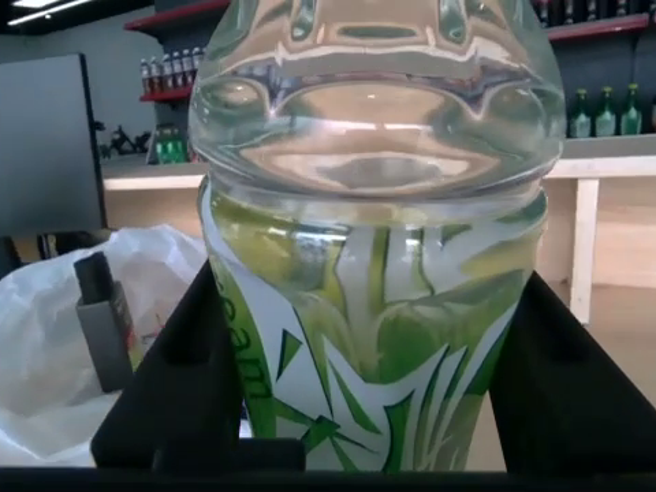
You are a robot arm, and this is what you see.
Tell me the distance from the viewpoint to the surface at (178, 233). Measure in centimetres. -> 56.5 cm
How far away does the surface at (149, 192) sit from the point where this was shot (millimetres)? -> 824 mm
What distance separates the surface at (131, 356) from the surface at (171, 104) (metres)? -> 2.241 m
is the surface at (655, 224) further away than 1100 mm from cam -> no
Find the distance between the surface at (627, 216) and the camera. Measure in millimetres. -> 493 mm
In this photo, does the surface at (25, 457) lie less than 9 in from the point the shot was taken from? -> no
